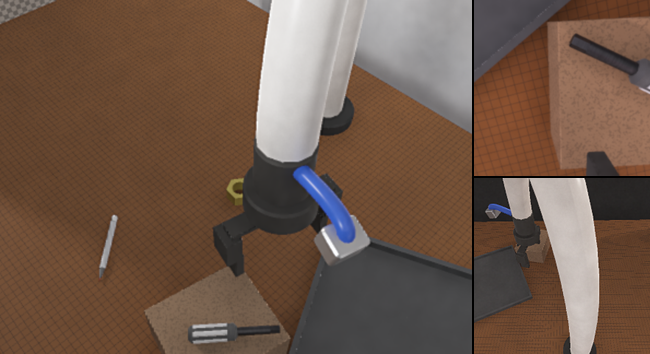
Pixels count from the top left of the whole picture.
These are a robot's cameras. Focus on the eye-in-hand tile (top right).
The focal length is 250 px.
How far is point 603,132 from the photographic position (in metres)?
0.180

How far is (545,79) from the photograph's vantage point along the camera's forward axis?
0.229 metres

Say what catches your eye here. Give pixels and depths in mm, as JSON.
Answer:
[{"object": "box", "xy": [629, 110], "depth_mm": 178}, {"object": "screwdriver", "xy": [648, 75], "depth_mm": 155}]

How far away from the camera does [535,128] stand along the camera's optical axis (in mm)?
240

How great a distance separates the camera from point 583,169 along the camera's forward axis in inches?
10.19

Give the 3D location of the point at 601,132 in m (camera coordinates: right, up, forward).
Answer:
(0.026, -0.030, 0.179)

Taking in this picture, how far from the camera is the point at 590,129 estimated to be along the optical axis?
0.582ft

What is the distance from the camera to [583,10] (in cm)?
21.9

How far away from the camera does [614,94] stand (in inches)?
6.83

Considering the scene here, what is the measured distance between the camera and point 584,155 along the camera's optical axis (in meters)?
0.182
